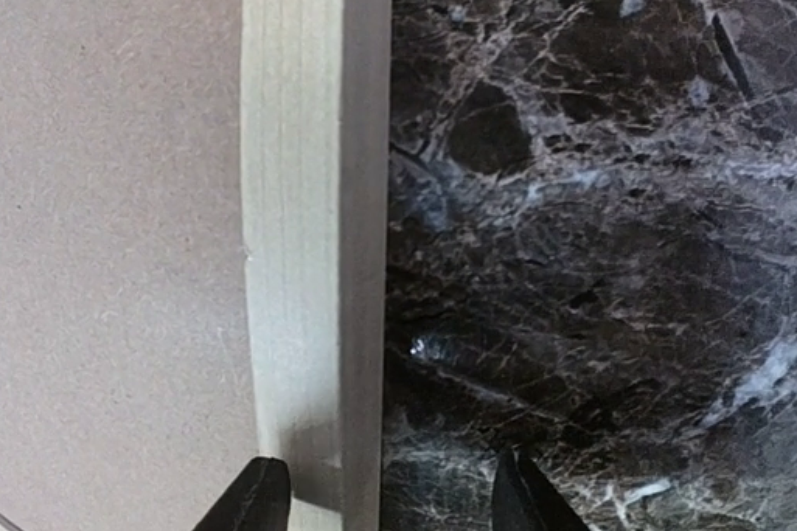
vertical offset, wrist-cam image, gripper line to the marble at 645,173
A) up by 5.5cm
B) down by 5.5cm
A)

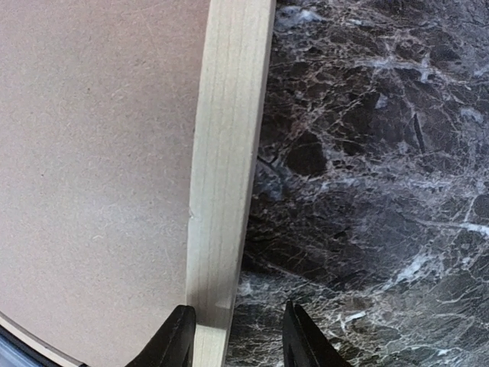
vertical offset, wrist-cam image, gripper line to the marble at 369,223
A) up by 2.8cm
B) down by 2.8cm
A)

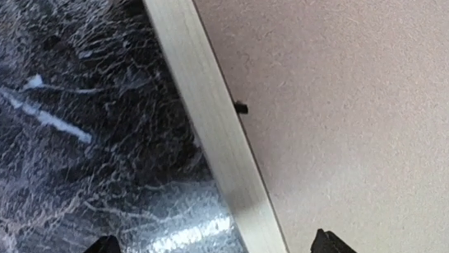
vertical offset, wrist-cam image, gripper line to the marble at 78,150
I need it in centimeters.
Up by 1.2cm

